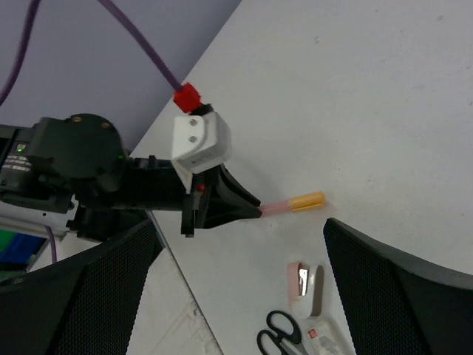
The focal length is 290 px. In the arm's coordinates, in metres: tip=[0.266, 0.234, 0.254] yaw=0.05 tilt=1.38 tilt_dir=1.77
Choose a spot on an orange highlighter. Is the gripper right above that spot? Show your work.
Orange highlighter: pixel (311, 201)
Where the gripper would land: (375, 274)
Gap right in the image: about -0.054 m
Gap up in the image: about 0.091 m
Image right, in the arm's axes = (cos(yaw), sin(yaw)) = (cos(0.05), sin(0.05)) = (0.999, 0.050)
Image up, in the arm's axes = (-sin(yaw), cos(yaw)) = (-0.050, 0.999)
Move = gap right * image right + gap up * image up = -0.054 * (0.999, 0.050) + 0.091 * (-0.050, 0.999) = (-0.058, 0.088) m
New position = tip + move = (0.266, 0.234) + (-0.058, 0.088) = (0.208, 0.322) m
Distance to move = sqrt((-0.058)^2 + 0.088^2) = 0.105 m
Lined up (within 0.02 m)? 0.105 >= 0.02, so no
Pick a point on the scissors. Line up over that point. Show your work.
Scissors: pixel (294, 338)
Where the gripper would land: (375, 274)
Gap right in the image: about -0.105 m
Gap up in the image: about -0.066 m
Image right, in the arm's axes = (cos(yaw), sin(yaw)) = (cos(0.05), sin(0.05)) = (0.999, 0.050)
Image up, in the arm's axes = (-sin(yaw), cos(yaw)) = (-0.050, 0.999)
Move = gap right * image right + gap up * image up = -0.105 * (0.999, 0.050) + (-0.066) * (-0.050, 0.999) = (-0.102, -0.071) m
New position = tip + move = (0.266, 0.234) + (-0.102, -0.071) = (0.164, 0.163) m
Distance to move = sqrt((-0.102)^2 + (-0.071)^2) = 0.124 m
Lined up already (within 0.02 m)? 0.124 >= 0.02, so no
